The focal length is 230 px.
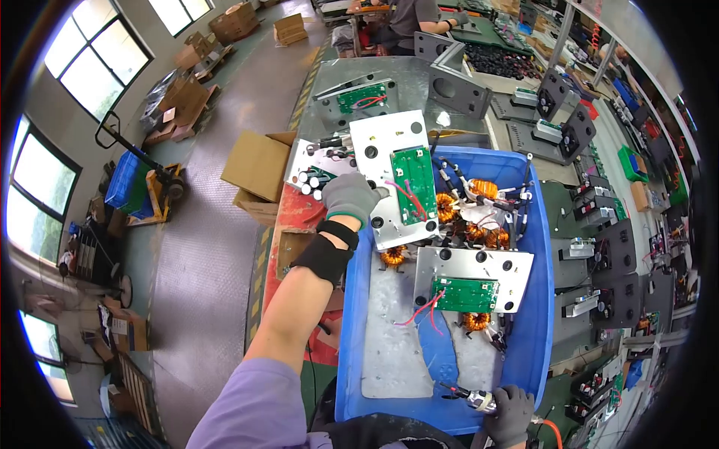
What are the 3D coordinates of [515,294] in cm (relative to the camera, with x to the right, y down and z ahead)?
(36.3, 17.4, 41.0)

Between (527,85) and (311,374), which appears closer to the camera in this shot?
(311,374)

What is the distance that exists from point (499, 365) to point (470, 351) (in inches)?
4.06

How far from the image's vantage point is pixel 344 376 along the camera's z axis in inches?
13.28

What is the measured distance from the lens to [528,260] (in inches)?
15.58

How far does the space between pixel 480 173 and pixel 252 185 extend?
910mm

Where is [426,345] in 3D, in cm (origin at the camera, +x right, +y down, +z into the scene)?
(17.8, 32.2, 50.2)

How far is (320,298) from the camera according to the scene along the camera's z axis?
30.2 cm

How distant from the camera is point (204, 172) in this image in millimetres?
1962

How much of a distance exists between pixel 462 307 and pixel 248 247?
5.092ft

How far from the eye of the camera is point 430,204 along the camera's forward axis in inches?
18.41

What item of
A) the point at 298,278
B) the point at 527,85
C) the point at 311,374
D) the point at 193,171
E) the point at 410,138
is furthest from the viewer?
the point at 193,171

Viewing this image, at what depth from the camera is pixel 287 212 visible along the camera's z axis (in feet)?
2.30

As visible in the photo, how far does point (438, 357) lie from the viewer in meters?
0.48

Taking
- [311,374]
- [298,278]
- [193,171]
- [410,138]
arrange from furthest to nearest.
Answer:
1. [193,171]
2. [311,374]
3. [410,138]
4. [298,278]

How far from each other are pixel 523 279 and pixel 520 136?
554 mm

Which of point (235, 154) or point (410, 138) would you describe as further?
point (235, 154)

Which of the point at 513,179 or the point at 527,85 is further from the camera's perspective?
the point at 527,85

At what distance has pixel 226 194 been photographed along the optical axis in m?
1.81

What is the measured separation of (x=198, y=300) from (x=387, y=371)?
174.7cm

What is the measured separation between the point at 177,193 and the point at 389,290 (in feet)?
7.97

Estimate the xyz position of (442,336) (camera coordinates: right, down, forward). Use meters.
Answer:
(0.218, 0.297, 0.498)

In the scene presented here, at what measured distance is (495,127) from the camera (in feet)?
2.28
